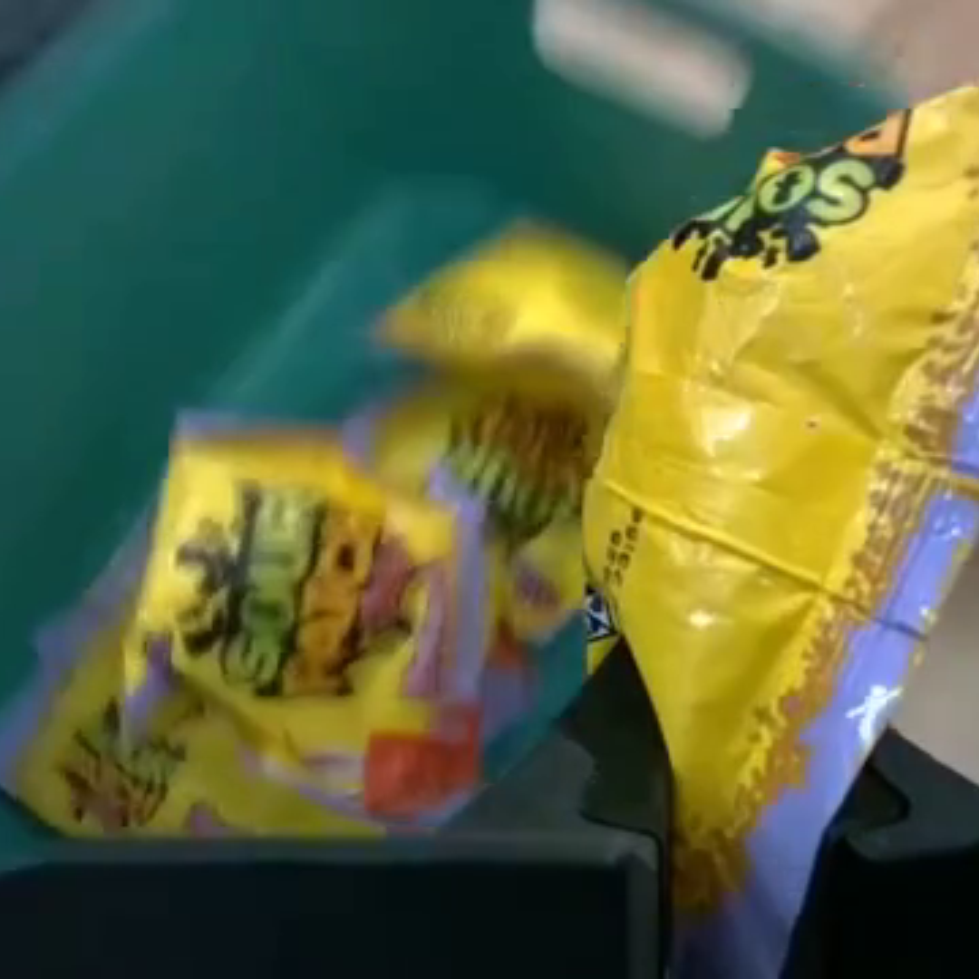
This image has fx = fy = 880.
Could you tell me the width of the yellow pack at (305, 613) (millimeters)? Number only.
59
